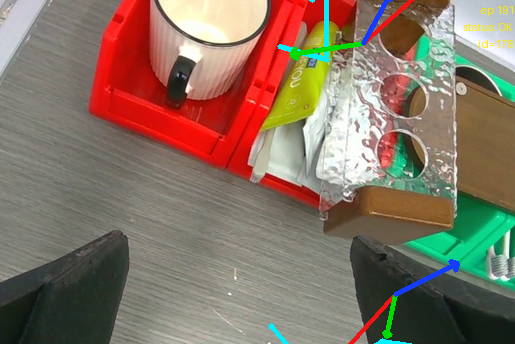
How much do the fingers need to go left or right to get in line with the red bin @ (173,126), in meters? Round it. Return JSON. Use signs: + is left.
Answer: {"left_m": 0.05}
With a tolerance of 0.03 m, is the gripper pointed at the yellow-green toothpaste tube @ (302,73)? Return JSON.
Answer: {"result": false}
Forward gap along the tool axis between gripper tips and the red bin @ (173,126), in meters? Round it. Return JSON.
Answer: {"result_m": 0.16}
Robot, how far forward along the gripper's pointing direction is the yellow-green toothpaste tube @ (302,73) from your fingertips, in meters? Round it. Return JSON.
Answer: {"result_m": 0.18}
